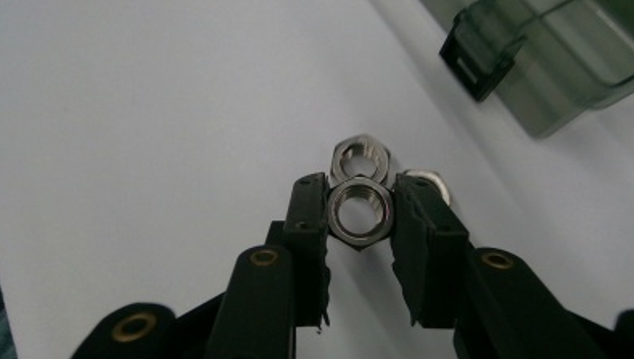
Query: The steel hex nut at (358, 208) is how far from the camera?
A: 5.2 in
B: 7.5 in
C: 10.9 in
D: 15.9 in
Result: A: 5.2 in
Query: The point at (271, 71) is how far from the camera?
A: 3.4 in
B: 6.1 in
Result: B: 6.1 in
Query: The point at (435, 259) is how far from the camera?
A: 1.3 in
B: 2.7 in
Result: B: 2.7 in
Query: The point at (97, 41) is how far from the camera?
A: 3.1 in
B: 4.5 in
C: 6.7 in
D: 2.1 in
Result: C: 6.7 in
